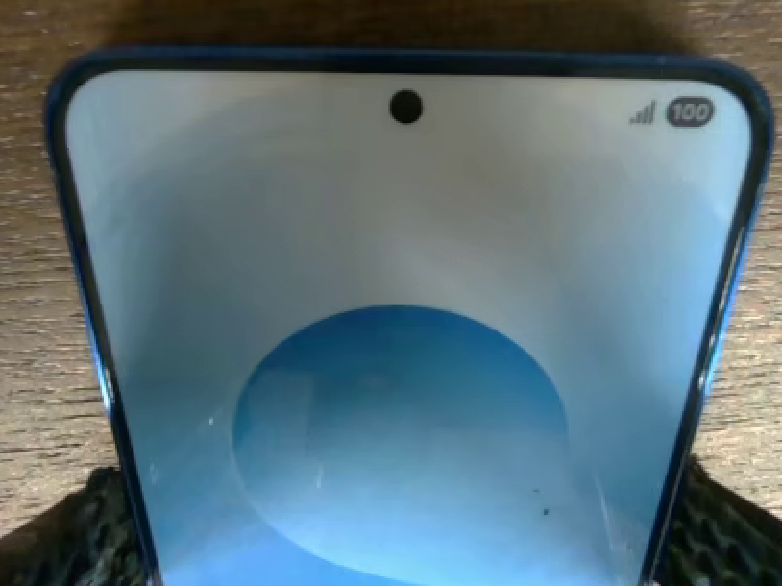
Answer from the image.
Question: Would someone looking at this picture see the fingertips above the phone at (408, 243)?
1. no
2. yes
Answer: 1. no

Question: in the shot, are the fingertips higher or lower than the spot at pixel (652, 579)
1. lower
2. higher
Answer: 2. higher

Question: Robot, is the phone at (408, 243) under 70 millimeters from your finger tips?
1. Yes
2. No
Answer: 1. Yes

